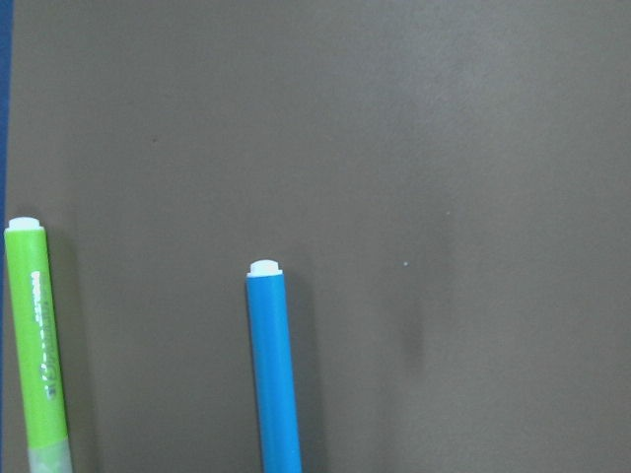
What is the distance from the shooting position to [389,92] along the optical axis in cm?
19.5

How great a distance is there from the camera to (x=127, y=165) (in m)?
0.197

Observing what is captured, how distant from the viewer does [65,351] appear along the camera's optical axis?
194mm

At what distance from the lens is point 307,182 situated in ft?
0.636

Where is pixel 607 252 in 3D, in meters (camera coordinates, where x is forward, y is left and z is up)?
(0.191, -0.123, -0.008)

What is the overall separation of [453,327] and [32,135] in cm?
20.0

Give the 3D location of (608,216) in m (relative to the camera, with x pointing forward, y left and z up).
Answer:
(0.191, -0.124, 0.008)

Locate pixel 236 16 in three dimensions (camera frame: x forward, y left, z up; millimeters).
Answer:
(199, 35, 96)

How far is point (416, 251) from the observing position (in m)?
0.191

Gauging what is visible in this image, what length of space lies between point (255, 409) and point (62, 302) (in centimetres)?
9.5

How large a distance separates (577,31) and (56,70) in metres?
0.227

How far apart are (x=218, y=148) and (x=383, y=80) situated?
77mm

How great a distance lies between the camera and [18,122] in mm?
199

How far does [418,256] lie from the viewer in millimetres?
191

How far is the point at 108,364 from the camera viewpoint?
194 mm

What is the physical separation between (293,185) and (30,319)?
11.9 cm

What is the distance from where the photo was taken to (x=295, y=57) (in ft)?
0.648

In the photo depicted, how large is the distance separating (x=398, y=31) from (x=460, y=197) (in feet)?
0.253
